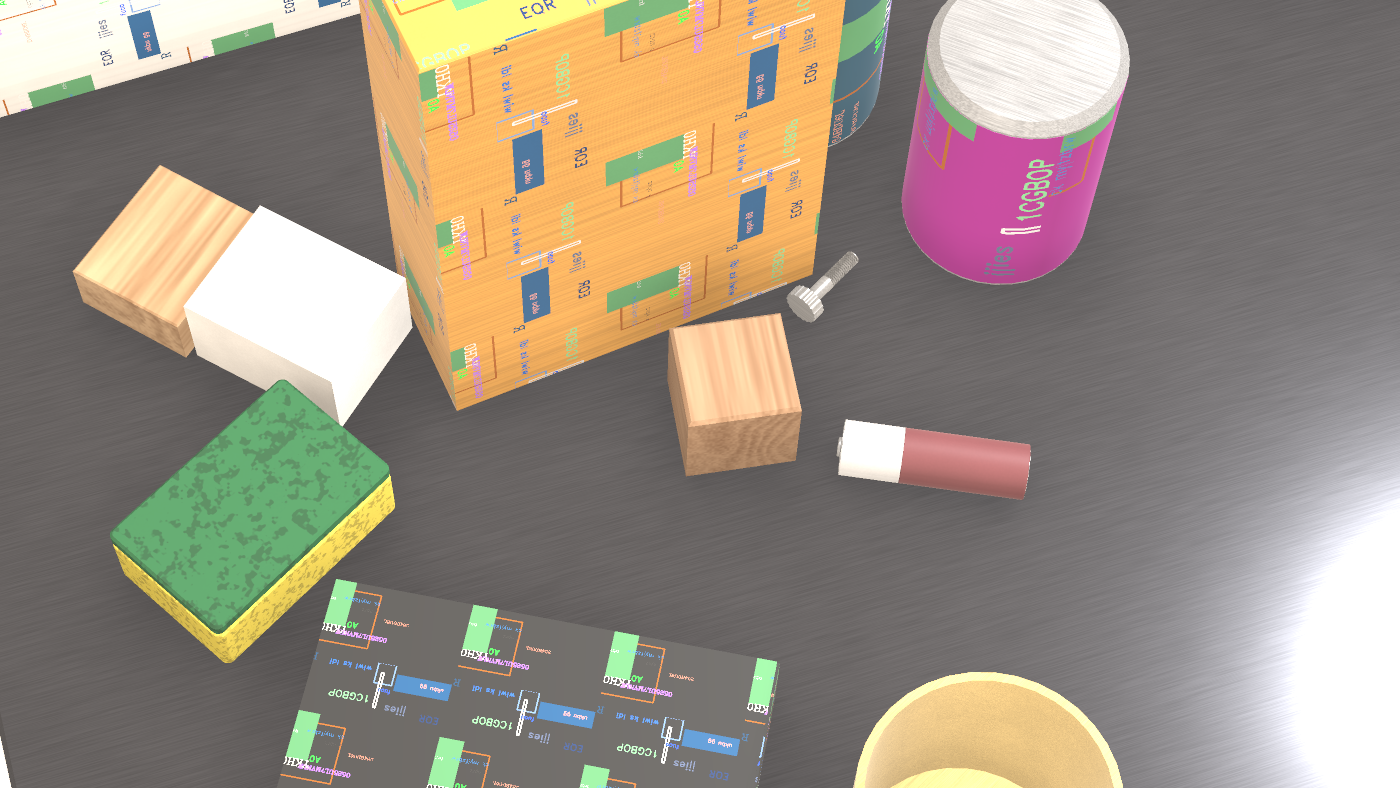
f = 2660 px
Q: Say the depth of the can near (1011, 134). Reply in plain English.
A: The z-distance from the camera to the can near (1011, 134) is 95.3 cm.
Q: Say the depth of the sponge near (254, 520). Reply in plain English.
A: The z-distance from the camera to the sponge near (254, 520) is 95.2 cm.
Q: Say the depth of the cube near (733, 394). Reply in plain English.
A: The z-distance from the camera to the cube near (733, 394) is 97.2 cm.
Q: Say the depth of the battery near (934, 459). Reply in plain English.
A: The z-distance from the camera to the battery near (934, 459) is 98.6 cm.
